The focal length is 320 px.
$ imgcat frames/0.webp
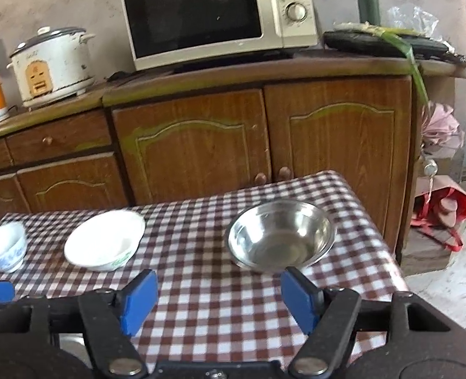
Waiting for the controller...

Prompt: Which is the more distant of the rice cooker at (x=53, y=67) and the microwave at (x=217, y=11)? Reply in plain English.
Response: The rice cooker, it's more distant.

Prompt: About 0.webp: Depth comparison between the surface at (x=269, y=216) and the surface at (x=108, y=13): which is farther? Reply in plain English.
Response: The surface at (x=108, y=13) is farther.

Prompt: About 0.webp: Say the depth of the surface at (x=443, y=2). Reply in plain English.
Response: Roughly 904 mm.

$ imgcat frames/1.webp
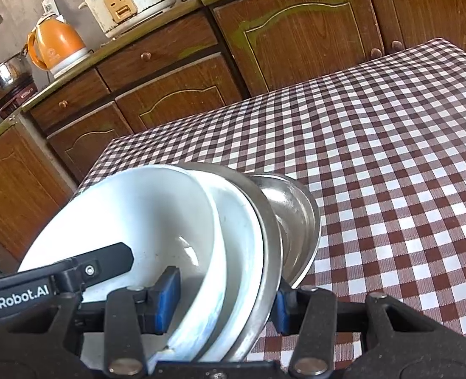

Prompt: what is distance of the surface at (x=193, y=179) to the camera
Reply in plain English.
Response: Approximately 134 mm.

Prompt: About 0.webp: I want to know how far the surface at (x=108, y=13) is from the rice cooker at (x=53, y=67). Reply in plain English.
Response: Straight line: 399 mm.

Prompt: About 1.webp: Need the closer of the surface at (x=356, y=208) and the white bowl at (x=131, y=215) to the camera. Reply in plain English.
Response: The white bowl at (x=131, y=215) is nearer the lens.

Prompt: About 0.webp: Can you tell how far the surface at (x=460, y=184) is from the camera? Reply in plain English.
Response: About 1323 mm from the camera.

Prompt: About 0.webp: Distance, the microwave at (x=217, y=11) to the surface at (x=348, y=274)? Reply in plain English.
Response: They're about 627 mm apart.

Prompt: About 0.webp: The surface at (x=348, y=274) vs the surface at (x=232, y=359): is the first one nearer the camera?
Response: No.

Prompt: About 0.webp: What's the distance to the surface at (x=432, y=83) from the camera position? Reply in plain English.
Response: Roughly 978 mm.

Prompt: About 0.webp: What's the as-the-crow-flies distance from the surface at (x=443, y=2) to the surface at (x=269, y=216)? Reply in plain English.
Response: About 1199 mm apart.

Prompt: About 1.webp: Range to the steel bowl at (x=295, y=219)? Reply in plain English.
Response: 327 mm from the camera.

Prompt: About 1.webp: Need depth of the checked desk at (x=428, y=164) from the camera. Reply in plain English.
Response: The depth is 320 mm.

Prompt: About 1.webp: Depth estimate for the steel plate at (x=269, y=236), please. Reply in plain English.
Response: Estimated at 120 mm.

